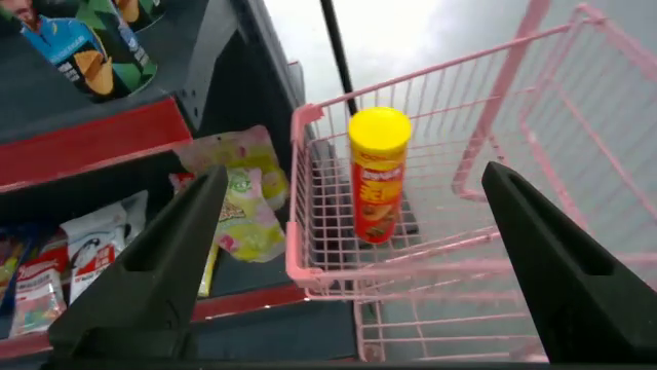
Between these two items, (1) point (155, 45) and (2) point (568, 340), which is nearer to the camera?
(2) point (568, 340)

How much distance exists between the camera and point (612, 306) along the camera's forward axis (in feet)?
0.220

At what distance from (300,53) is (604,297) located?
206.7cm

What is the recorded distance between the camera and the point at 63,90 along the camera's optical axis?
13.11 inches

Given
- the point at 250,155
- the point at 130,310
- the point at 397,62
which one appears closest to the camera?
the point at 130,310

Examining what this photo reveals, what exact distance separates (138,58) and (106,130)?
0.068 metres

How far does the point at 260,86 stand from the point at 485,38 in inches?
62.57

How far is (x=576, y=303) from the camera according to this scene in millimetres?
74

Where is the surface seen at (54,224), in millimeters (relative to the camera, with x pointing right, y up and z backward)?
(-693, -97, -860)

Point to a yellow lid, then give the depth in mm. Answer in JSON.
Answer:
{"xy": [379, 128], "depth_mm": 363}

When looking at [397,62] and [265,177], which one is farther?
[397,62]

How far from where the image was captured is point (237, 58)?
0.563m

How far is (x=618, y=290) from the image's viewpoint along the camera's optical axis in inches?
2.78

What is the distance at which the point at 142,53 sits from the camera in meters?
0.295

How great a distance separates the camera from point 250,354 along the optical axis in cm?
92.6

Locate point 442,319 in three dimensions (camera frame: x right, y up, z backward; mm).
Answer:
(339, -379, -955)

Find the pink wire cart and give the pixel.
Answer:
[441,269]

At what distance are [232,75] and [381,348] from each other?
2.487ft

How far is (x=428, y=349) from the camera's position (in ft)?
2.948
